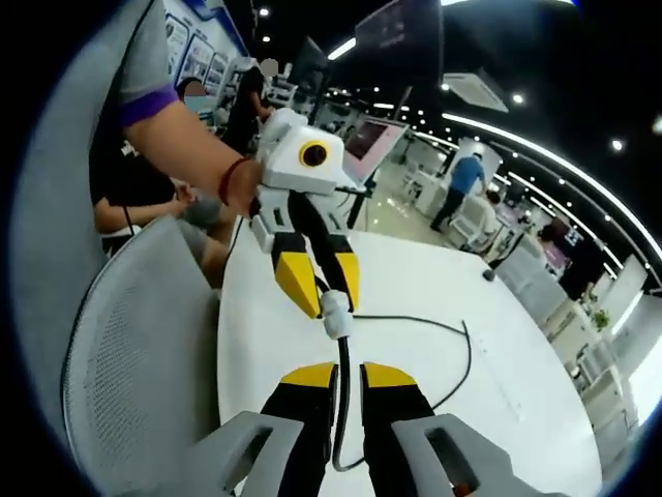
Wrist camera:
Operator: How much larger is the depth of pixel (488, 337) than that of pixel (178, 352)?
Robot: 12.2in.
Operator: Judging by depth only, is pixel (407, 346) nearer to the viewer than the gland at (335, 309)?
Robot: no
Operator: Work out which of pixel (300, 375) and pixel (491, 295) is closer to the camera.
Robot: Pixel (300, 375) is closer to the camera.
